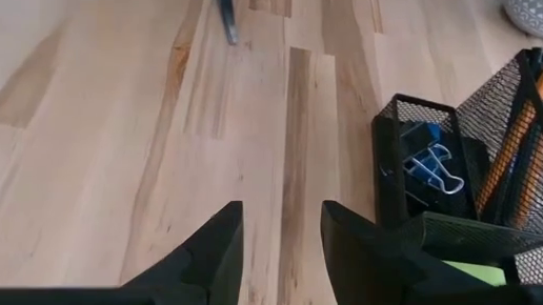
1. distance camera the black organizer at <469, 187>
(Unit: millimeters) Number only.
241
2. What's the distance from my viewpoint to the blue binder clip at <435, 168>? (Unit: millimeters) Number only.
248
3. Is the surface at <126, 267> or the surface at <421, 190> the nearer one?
surface at <126, 267>
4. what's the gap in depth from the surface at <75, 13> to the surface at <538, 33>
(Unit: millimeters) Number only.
126
